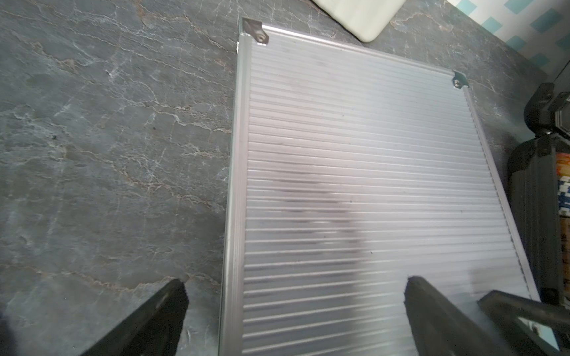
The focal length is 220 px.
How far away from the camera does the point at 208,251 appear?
165 mm

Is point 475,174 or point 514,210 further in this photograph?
point 514,210

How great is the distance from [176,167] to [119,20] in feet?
0.44

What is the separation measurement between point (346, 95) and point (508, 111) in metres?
0.33

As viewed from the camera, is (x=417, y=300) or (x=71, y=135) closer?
(x=417, y=300)

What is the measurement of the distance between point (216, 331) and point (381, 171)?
149mm

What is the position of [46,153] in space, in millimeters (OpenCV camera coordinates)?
(-159, -16, 156)

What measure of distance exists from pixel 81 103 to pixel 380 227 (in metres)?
0.23

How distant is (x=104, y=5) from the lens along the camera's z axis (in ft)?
0.63

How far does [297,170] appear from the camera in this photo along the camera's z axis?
0.13m

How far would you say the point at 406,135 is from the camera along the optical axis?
16.1 cm

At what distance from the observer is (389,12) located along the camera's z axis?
0.707 feet

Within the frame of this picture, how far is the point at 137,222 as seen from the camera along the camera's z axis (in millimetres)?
159

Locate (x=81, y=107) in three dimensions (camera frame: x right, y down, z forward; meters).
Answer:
(-0.149, -0.049, 0.168)

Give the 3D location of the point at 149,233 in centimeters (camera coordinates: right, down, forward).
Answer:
(-9.2, 3.5, 15.9)

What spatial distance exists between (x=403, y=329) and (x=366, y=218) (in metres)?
0.06

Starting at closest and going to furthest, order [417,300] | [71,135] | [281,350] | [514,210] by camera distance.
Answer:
1. [417,300]
2. [281,350]
3. [71,135]
4. [514,210]

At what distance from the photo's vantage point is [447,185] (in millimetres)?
159

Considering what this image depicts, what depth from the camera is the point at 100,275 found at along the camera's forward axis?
0.482 ft

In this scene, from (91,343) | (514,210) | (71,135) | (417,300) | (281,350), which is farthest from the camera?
(514,210)

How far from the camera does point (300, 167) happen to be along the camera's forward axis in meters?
0.13

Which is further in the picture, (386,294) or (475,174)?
(475,174)

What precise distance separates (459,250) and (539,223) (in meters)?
0.15
